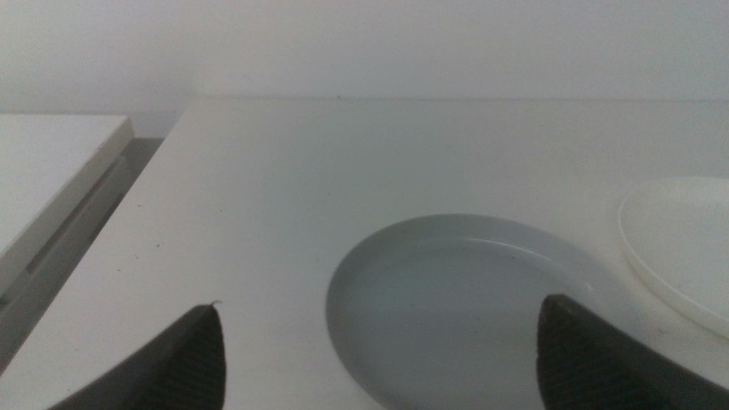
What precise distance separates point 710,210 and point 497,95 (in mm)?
266

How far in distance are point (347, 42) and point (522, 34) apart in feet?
0.63

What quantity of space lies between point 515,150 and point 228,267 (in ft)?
0.96

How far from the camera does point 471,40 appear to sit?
573 mm

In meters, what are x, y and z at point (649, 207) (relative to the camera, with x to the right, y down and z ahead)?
(0.225, 0.000, 0.417)

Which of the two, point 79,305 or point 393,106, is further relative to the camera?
point 393,106

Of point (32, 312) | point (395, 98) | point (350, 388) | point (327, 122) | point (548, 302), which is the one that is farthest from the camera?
point (395, 98)

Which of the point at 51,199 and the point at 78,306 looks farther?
the point at 51,199

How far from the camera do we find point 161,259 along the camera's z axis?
1.194ft

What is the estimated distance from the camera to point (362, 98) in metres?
0.61

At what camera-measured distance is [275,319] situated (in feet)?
1.04

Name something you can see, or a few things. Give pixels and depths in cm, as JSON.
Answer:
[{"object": "grey-blue bowl", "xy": [467, 297], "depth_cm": 33.1}, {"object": "white bowl", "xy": [684, 251], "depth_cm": 37.2}]

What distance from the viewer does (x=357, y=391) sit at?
274 millimetres

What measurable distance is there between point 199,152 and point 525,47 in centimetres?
36.9

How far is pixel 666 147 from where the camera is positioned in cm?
50.3

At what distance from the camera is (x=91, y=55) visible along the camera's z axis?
57.9 cm

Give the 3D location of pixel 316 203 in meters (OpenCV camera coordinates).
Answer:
(-0.044, -0.004, 0.422)

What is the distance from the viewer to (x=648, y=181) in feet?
1.48
